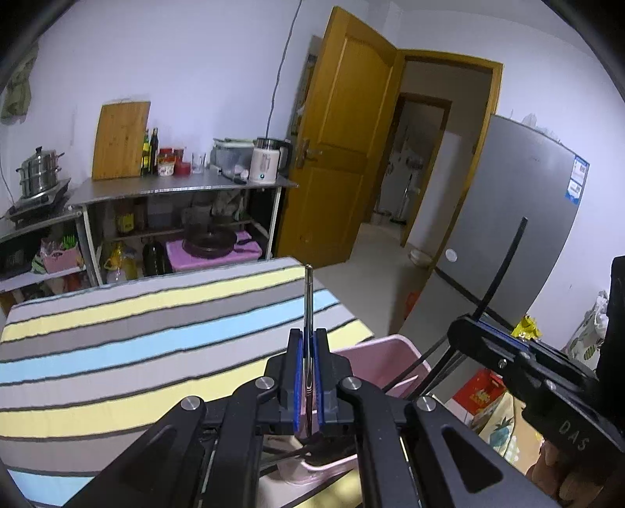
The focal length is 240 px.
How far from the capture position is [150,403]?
0.211 metres

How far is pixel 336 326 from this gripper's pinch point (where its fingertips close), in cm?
29.7

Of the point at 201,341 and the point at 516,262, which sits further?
the point at 516,262

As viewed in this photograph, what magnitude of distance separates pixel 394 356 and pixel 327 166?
4.447 feet

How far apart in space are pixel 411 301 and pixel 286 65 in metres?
1.790

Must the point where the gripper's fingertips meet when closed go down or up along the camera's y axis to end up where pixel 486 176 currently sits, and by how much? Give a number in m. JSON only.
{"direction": "up", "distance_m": 0.397}

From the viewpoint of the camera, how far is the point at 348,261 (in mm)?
2061

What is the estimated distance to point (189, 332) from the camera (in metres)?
0.326

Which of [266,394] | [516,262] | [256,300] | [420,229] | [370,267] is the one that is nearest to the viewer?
[266,394]

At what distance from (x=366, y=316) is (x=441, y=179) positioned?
1.823 meters

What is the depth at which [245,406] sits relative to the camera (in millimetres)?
62

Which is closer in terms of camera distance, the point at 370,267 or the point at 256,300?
the point at 256,300

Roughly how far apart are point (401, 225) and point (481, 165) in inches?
112.82

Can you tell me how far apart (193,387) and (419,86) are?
129.51 inches

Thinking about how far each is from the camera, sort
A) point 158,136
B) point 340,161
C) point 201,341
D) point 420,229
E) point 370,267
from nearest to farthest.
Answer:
1. point 201,341
2. point 158,136
3. point 340,161
4. point 370,267
5. point 420,229

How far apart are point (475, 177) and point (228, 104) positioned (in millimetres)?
1330

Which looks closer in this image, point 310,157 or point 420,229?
point 310,157

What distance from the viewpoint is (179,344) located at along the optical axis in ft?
0.990

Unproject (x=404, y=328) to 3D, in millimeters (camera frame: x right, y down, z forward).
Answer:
(471, 286, 1111)

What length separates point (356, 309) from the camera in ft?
5.007

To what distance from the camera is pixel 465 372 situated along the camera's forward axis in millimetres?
885

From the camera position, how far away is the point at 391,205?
11.083ft

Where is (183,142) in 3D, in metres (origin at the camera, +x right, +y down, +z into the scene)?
(-0.715, -0.723, 1.069)

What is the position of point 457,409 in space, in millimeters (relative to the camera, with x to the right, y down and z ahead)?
(783, 735, 942)

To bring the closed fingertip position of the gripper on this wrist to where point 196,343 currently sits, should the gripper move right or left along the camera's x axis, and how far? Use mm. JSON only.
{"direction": "left", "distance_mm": 166}

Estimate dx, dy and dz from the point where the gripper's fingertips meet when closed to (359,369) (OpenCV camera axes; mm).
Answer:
(50, 64, 94)

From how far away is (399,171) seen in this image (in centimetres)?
313.1
